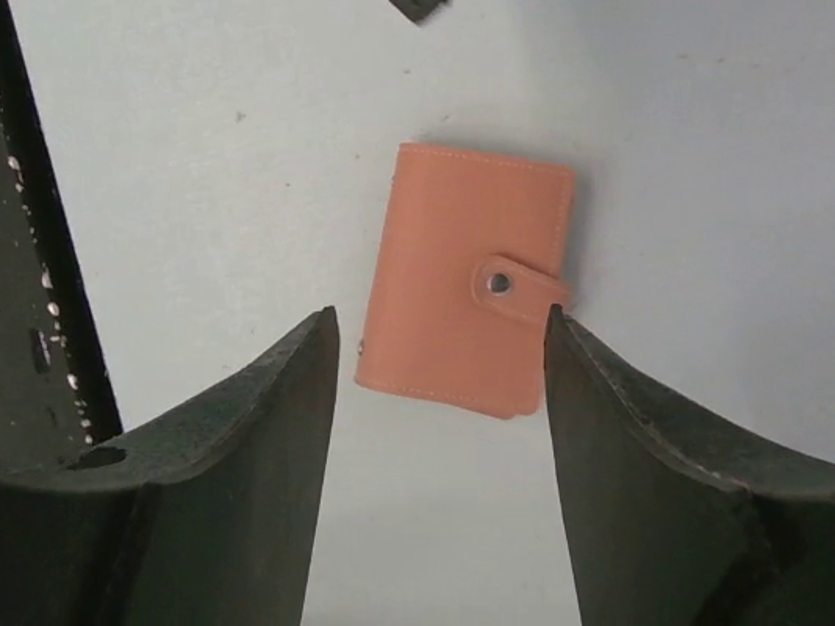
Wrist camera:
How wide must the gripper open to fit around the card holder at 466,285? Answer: Around 0.081 m
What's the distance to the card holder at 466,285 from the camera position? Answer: Around 0.276 m
